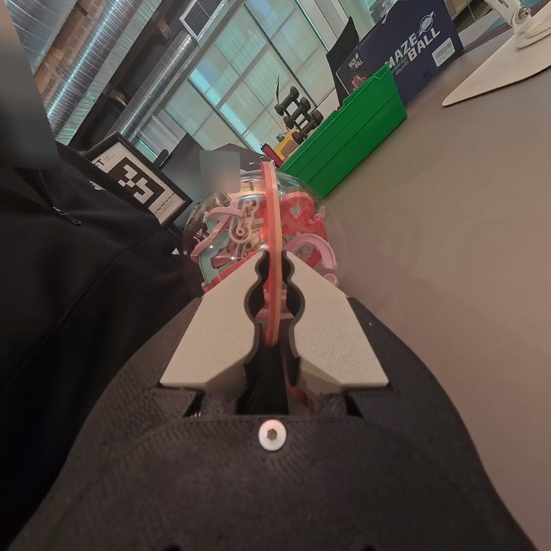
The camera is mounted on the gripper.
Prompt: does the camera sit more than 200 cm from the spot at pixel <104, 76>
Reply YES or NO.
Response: YES

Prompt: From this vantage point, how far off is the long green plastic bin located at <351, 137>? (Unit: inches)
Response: 18.2 in

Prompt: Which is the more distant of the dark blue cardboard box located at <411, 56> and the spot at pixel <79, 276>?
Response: the dark blue cardboard box located at <411, 56>

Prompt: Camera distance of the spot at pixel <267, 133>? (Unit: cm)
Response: 485.0 cm

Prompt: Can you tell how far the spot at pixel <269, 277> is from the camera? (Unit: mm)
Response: 142 mm

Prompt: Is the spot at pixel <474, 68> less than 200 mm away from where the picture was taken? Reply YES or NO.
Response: NO

